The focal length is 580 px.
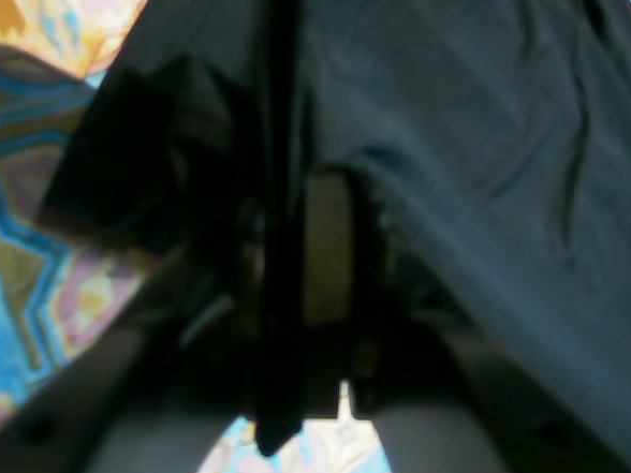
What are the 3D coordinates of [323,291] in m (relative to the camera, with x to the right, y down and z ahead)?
(0.001, 0.009, 0.096)

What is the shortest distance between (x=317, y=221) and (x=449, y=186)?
20.2 cm

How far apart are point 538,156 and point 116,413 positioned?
0.326 meters

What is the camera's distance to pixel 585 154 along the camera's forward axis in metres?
0.378

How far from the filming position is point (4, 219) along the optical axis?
17.1 centimetres

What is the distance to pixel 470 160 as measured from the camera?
304mm

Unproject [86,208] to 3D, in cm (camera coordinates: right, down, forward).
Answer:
(-7.2, -0.9, 18.4)

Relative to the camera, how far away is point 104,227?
183 mm

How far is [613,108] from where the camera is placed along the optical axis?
0.413 m

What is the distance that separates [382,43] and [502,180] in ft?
0.344

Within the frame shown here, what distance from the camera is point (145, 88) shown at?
0.624ft

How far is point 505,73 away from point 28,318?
27.2 cm

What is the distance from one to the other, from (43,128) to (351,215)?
4.88 inches

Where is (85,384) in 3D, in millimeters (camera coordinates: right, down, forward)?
(-28, 18, 70)

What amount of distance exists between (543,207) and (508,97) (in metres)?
0.068

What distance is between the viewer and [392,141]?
0.866ft

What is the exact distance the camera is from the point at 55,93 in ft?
0.603

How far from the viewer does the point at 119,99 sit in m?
0.188
